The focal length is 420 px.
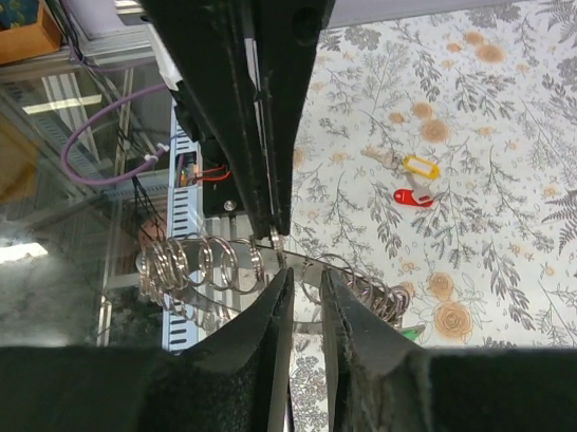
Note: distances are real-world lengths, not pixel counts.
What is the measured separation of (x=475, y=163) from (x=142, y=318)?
45.0 centimetres

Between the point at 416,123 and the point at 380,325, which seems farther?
the point at 416,123

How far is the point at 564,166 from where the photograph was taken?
506 millimetres

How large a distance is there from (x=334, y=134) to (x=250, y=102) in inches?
18.30

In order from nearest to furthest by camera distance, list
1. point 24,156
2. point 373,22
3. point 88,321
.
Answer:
point 88,321 < point 24,156 < point 373,22

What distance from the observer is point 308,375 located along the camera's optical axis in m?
0.42

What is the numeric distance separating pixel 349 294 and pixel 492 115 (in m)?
0.54

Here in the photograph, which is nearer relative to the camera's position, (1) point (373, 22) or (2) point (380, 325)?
(2) point (380, 325)

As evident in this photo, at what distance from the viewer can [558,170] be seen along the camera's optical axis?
1.657ft

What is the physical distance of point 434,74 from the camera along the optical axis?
60.9cm

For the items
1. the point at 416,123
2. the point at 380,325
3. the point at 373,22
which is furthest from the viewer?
the point at 373,22

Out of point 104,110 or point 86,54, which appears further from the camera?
point 86,54

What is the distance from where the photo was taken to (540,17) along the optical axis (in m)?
0.65

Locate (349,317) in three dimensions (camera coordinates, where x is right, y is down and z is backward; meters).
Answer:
(0.014, 0.024, -0.095)

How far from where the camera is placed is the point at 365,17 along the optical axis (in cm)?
72.0

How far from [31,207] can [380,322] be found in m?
0.60

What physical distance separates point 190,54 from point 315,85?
54.4 centimetres

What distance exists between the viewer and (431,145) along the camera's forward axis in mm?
546

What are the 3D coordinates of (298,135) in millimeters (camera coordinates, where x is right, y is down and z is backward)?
(14, -111, -579)

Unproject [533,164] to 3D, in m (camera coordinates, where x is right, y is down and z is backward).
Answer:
(0.314, -0.067, -0.514)

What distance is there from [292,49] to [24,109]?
70.9 cm

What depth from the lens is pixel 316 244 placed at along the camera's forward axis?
19.42 inches

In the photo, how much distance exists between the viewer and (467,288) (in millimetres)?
445
